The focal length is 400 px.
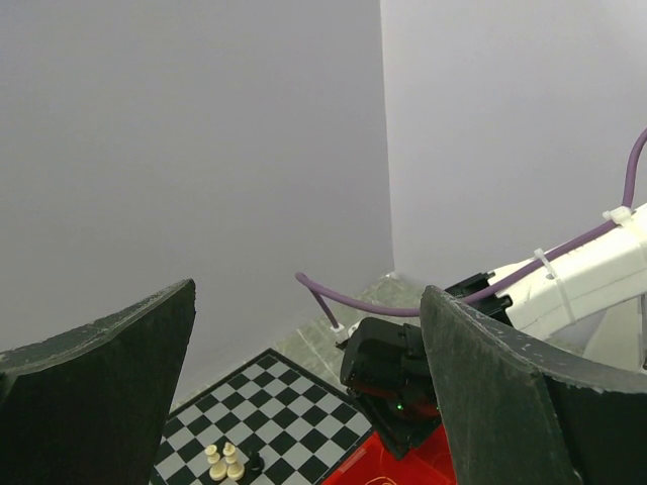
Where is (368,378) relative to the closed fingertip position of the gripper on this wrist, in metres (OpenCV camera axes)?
(0.049, 0.107, 0.220)

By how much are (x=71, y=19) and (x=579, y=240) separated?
669 millimetres

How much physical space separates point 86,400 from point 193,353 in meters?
0.745

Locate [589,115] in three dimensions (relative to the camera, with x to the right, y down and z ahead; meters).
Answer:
(0.453, -0.219, 0.662)

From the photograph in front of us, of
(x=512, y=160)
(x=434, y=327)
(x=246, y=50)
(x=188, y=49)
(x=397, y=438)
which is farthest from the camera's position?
(x=512, y=160)

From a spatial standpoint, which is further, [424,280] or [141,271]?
[424,280]

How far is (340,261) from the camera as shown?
39.09 inches

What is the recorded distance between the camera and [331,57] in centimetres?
83.0

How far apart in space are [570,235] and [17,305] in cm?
94.4

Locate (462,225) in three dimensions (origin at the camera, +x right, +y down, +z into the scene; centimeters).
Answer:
(33.0, -4.5, 92.8)

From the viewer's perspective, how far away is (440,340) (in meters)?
0.122

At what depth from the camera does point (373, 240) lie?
1.060 m

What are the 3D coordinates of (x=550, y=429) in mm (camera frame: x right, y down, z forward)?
(37, 30, 63)

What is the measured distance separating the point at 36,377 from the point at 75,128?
615 mm

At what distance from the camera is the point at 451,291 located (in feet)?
1.232

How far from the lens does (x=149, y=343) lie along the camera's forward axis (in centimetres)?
10.9

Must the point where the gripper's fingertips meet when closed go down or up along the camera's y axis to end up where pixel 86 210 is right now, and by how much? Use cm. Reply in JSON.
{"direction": "up", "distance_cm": 7.0}

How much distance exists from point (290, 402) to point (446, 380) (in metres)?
0.647

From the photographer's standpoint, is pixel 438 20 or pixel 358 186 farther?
pixel 358 186

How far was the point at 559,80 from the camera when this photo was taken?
677 mm

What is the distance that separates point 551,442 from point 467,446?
0.039 metres

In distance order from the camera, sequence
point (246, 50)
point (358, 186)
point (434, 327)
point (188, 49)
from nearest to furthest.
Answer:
point (434, 327) < point (188, 49) < point (246, 50) < point (358, 186)

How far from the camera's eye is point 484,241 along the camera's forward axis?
2.942 ft

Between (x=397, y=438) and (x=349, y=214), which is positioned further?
(x=349, y=214)

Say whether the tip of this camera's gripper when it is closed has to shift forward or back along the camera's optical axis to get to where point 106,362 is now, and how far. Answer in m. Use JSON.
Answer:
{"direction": "back", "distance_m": 0.061}

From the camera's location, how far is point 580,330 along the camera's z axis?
791 mm

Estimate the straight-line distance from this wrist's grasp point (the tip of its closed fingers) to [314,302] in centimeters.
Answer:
82.5
